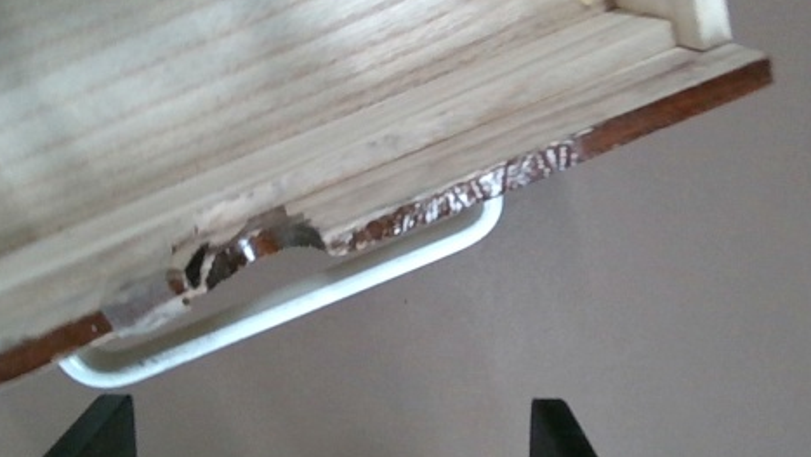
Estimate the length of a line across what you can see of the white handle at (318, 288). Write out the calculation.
Real size ~ 15.5 cm
Edges: (75, 378), (494, 225)
Size in pixels = sqrt((494 - 75)**2 + (378 - 225)**2) = 446 px
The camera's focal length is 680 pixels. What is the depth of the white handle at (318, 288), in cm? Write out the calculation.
Distance from the camera = focal length * real size / size in pixels = 680 * 15.5 / 446 = 23.6 cm
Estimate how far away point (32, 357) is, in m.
0.187
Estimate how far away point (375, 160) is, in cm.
21.6
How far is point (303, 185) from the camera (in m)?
0.215
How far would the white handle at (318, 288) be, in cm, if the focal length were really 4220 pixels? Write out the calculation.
Distance from the camera = focal length * real size / size in pixels = 4220 * 15.5 / 446 = 146.7 cm
